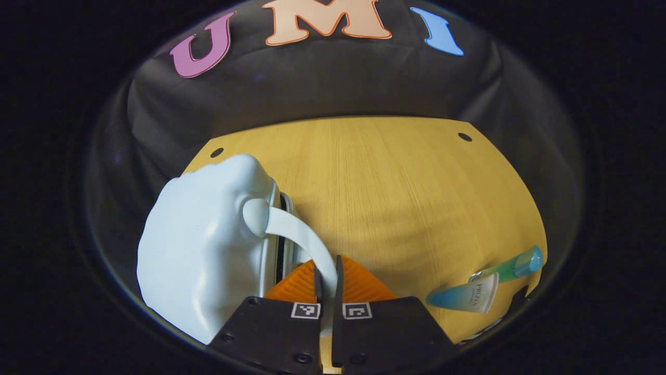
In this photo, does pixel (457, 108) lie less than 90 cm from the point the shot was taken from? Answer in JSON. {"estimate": true}
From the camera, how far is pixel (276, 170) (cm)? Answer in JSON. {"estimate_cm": 34.9}
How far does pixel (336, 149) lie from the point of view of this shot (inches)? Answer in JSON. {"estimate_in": 14.8}
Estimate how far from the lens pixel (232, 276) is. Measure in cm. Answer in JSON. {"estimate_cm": 10.1}
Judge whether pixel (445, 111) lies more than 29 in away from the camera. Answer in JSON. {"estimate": false}
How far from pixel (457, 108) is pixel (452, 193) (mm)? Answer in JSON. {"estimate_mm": 452}
